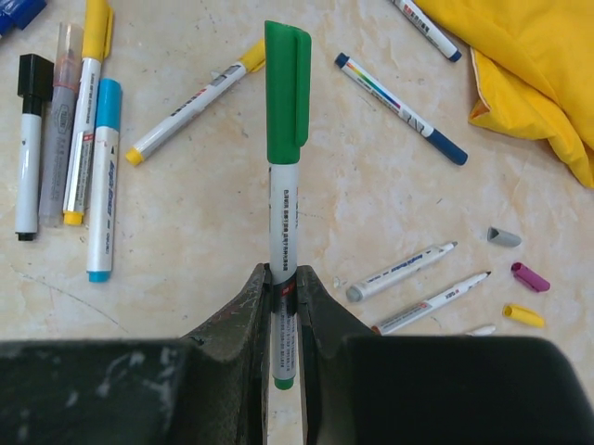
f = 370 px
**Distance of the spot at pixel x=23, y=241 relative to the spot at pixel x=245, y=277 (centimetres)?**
13.2

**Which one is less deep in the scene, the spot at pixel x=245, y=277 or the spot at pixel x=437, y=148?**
spot at pixel x=245, y=277

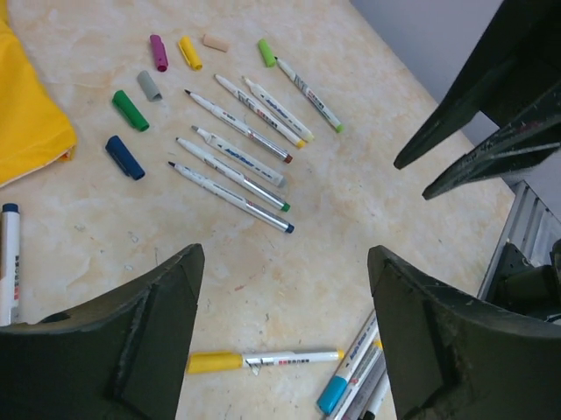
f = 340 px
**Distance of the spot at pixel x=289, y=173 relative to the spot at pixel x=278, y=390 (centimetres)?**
21.8

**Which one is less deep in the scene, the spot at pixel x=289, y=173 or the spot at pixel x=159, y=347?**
spot at pixel x=159, y=347

